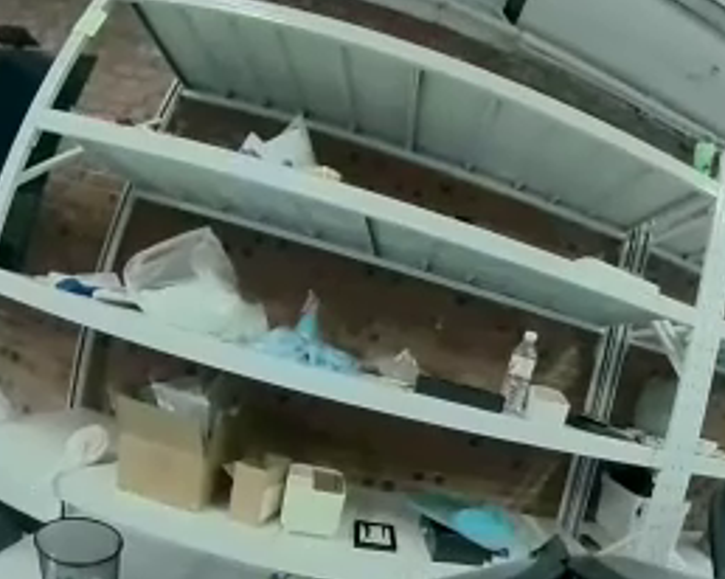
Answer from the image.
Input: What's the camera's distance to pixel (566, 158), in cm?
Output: Around 118.3 cm.
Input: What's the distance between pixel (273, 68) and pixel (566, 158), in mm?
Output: Around 948 mm.
